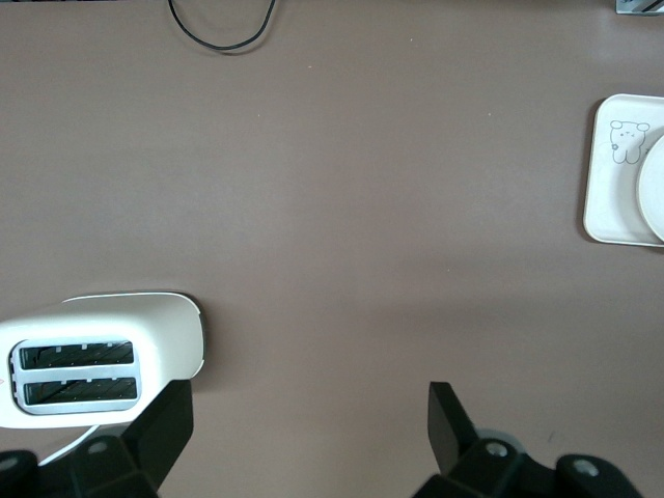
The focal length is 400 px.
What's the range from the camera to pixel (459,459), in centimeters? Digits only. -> 11.2
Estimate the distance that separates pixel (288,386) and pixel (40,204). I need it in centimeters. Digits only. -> 46.1
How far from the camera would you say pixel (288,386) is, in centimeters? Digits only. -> 61.9
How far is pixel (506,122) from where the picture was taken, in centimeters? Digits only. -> 60.1
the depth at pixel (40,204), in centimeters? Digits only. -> 59.4
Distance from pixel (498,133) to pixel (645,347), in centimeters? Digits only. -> 40.8
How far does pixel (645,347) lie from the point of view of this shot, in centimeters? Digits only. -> 62.5
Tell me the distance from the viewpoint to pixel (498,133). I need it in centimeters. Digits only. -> 60.2
